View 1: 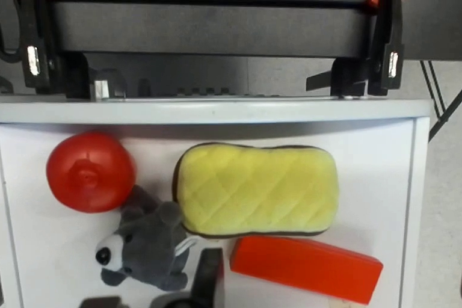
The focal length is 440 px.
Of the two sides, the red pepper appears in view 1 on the left.
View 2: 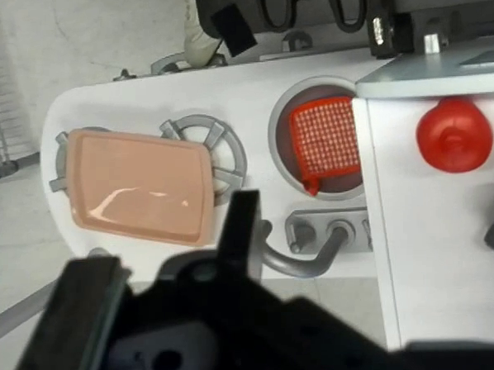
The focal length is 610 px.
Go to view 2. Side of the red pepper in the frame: right.
